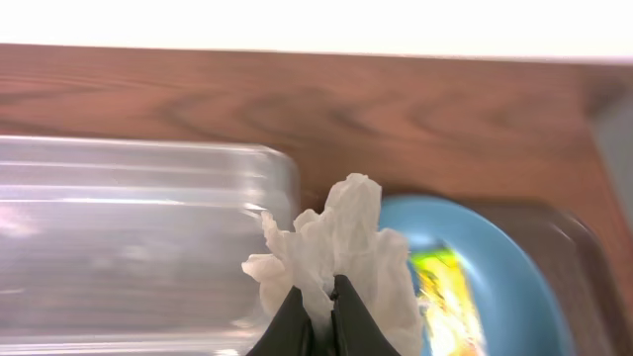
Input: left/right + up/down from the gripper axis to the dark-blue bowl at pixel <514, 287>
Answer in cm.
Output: Right 17.0 centimetres; down 13.4 centimetres.
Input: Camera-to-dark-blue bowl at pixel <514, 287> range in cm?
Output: 27.6 centimetres.
